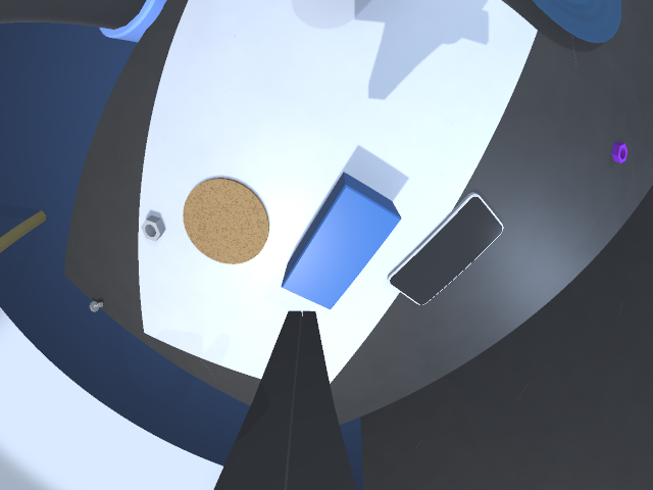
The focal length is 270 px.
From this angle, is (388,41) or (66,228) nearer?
(388,41)

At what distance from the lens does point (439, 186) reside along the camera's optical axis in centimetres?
25.5

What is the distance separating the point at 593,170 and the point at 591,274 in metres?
0.340

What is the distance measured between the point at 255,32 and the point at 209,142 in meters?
0.117

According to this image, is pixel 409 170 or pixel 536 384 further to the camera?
pixel 536 384

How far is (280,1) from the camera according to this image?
17.3cm

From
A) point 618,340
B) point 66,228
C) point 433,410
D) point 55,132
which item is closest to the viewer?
point 618,340

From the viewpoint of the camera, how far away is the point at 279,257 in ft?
0.988

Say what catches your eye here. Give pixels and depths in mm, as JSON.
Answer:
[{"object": "block", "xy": [340, 242], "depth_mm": 237}, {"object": "bolt", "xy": [95, 305], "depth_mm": 351}, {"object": "nut", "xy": [149, 229], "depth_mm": 282}, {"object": "phone", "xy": [447, 250], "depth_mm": 281}, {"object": "coaster", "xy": [225, 221], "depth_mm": 276}]

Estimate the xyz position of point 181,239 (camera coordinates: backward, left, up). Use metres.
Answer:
(-0.294, 0.174, 0.007)

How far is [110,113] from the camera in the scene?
217 millimetres

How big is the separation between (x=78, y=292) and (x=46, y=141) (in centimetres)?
110.1

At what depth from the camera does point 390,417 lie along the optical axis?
0.617 meters

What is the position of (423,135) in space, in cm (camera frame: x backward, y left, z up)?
(-23.2, -9.2, 10.4)

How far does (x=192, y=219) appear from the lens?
277 mm

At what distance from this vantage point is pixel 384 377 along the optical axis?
410mm

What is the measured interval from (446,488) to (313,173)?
0.636 meters

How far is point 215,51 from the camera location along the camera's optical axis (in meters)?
0.195
